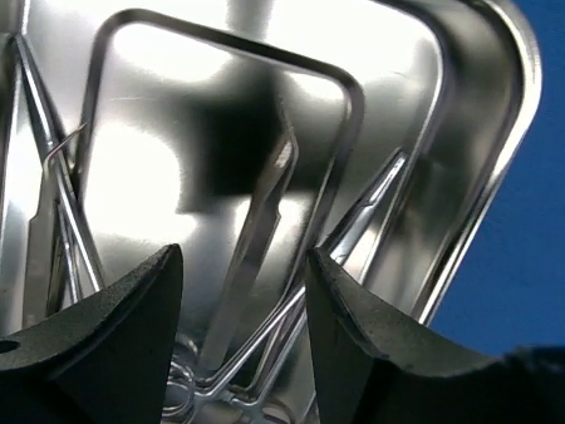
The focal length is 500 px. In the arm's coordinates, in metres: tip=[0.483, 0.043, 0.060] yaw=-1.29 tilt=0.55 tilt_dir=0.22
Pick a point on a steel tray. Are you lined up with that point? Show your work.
Steel tray: at (178, 18)
Going straight down, the gripper lands at: (245, 210)
Error right in the image ≈ -0.022 m
Error up in the image ≈ 0.069 m
Image right, in the arm's axes = (cos(yaw), sin(yaw)) = (cos(-1.29), sin(-1.29)) = (0.277, -0.961)
Image up, in the arm's axes = (-sin(yaw), cos(yaw)) = (0.961, 0.277)
Move = error right × image right + error up × image up = -0.022 × (0.277, -0.961) + 0.069 × (0.961, 0.277) = (0.060, 0.040) m
Goal = tip + move = (0.483, 0.043) + (0.060, 0.040) = (0.543, 0.083) m
Length of the move = √(0.060² + 0.040²) = 0.072 m
Lined up (within 0.02 m)? 0.072 ≥ 0.02, so no
